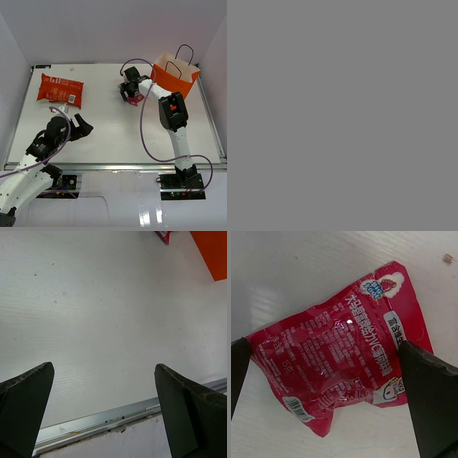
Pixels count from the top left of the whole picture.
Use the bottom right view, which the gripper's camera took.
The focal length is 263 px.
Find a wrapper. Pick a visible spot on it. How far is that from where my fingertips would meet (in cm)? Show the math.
Where the fingertips would meet: pixel (324, 346), depth: about 14.9 cm
Wrapper: pixel (341, 346), depth: about 13.9 cm
Forward = object depth - fingertip depth = 13.9 - 14.9 = -1.0 cm
Right of the fingertips: about 1.0 cm
Down from the fingertips: about -0.1 cm
Straight-line distance = sqrt(forward^2 + right^2 + down^2) = sqrt((-1.0)^2 + 1.0^2 + (-0.1)^2) = 1.4 cm
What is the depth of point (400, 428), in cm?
18.6
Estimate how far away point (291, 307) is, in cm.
14.6
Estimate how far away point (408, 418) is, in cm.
18.4
